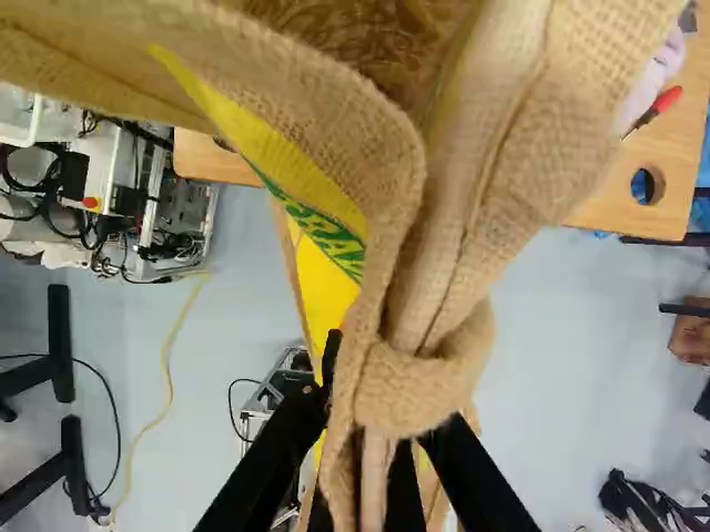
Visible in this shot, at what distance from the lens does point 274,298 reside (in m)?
1.206

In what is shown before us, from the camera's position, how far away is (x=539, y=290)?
122.4 centimetres

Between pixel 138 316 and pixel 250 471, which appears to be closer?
pixel 250 471

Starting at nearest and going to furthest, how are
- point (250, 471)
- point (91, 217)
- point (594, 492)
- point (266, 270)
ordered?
point (250, 471) < point (91, 217) < point (266, 270) < point (594, 492)

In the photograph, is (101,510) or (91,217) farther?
(101,510)

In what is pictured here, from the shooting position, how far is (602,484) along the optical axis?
135.1 cm

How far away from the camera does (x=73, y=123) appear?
0.628 meters

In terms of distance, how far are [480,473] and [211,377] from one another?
144.1 centimetres

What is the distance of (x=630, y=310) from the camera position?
1246 mm

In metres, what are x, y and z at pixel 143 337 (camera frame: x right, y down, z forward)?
(-1.024, 0.285, 1.213)

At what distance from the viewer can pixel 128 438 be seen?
126.8 centimetres

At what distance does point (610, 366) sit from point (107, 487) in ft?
8.509

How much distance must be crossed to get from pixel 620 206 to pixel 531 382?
103.4 centimetres

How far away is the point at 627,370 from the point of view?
1.280m

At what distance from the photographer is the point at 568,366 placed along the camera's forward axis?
1269mm

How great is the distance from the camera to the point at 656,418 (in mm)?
1315

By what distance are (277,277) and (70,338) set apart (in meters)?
1.022

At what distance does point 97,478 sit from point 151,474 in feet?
0.992

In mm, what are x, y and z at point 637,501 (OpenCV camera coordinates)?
(1326, 1106, 1227)

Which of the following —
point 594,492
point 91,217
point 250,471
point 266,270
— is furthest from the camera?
point 594,492

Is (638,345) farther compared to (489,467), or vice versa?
(638,345)

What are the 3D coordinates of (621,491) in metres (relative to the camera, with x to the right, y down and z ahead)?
(1.282, 1.084, 1.274)

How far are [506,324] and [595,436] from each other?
2.544ft
